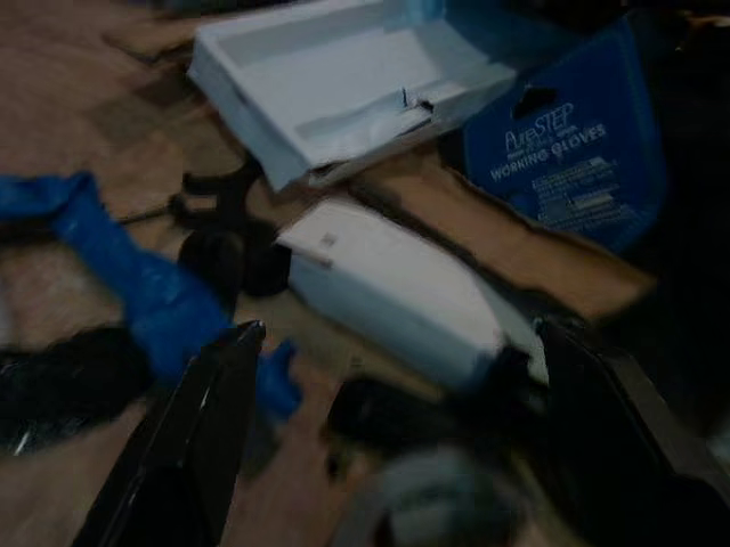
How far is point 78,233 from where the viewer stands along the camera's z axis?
6.43 inches

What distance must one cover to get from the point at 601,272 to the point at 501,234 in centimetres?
3.2

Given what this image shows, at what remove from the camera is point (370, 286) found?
137mm

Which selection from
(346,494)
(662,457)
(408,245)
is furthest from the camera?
(408,245)

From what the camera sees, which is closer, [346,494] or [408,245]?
[346,494]

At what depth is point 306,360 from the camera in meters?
0.154

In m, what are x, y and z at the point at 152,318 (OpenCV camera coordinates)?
(-0.064, 0.015, 0.138)

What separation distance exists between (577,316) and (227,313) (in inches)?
4.06

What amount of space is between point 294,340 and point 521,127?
116 mm

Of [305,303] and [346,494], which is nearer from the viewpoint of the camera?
[346,494]

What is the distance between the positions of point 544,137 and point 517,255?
5.5 centimetres

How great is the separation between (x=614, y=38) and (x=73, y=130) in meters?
0.233

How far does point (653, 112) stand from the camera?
0.446 ft

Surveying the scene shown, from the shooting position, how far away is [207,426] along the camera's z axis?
72mm

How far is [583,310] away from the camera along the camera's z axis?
4.80 inches

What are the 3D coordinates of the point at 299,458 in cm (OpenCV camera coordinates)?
(-1.9, 5.4, 13.2)

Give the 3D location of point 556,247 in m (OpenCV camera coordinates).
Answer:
(0.057, -0.006, 0.137)

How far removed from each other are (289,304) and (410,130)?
8.8 centimetres

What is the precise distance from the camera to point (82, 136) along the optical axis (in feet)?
0.726

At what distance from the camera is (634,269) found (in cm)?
12.8

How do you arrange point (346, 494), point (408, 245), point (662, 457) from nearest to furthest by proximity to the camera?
point (662, 457)
point (346, 494)
point (408, 245)

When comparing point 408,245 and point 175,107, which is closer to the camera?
point 408,245

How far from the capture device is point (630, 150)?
0.461 ft
